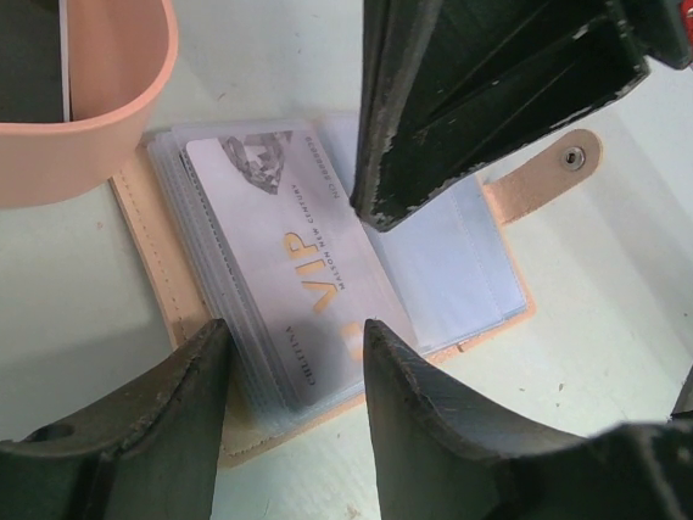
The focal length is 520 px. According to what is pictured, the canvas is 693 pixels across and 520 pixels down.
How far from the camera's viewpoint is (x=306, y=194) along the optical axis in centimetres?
17.4

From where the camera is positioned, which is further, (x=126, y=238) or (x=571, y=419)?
(x=571, y=419)

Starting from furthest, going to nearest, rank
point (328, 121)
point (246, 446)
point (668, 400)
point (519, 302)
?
point (668, 400), point (519, 302), point (328, 121), point (246, 446)

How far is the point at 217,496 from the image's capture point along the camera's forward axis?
138 millimetres

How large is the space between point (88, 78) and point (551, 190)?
18.1 cm

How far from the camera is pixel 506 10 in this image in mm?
127

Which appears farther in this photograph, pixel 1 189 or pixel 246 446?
pixel 246 446

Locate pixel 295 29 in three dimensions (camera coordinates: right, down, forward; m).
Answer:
(-0.022, -0.099, 0.225)

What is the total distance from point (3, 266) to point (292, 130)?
0.100m

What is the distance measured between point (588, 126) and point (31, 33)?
1.012 ft

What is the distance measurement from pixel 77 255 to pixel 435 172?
0.105 meters

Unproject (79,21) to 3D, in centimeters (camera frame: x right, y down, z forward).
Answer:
(-8.4, -7.6, 15.9)

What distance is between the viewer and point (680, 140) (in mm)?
407

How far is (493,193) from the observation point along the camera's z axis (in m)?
0.246

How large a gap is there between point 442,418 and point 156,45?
0.389 feet

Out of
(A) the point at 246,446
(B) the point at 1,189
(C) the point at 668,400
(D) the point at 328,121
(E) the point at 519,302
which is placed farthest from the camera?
(C) the point at 668,400

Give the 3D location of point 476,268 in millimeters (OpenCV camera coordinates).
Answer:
(52, 4, 215)

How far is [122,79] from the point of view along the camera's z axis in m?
0.155

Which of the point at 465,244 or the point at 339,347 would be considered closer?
the point at 339,347

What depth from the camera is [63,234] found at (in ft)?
0.462

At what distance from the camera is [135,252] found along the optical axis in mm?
151

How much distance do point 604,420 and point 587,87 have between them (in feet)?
0.530

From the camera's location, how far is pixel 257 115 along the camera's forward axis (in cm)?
19.6
